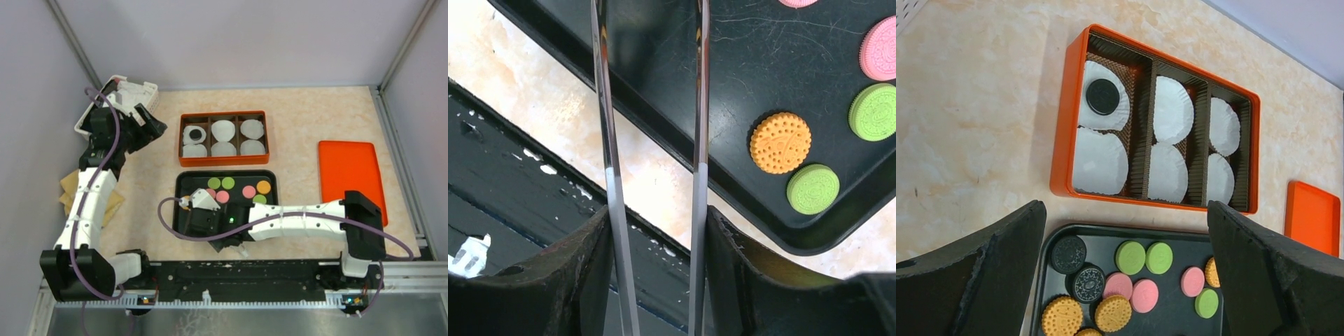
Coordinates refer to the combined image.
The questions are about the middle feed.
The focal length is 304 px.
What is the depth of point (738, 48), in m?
0.214
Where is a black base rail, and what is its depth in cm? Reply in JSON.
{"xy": [455, 161], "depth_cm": 21.9}
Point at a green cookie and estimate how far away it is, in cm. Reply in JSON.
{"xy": [813, 189], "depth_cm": 25.7}
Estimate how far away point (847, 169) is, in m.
0.261
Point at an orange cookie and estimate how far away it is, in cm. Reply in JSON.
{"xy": [780, 143], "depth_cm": 23.3}
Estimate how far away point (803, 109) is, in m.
0.237
